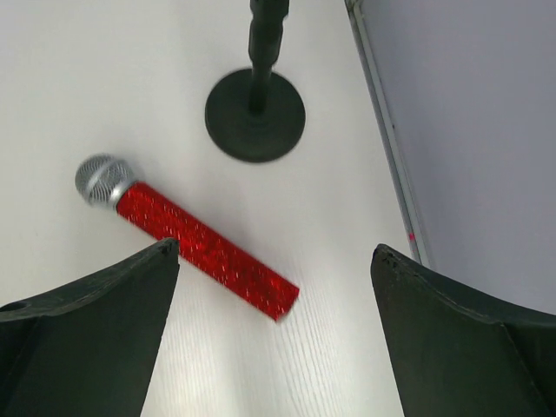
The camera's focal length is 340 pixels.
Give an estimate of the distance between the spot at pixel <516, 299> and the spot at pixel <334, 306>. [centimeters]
~16.0 cm
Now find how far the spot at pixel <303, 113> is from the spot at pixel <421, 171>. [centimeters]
About 15.1 cm.
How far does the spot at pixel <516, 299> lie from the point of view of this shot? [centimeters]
29.1 cm.
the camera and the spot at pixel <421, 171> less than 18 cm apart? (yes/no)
no
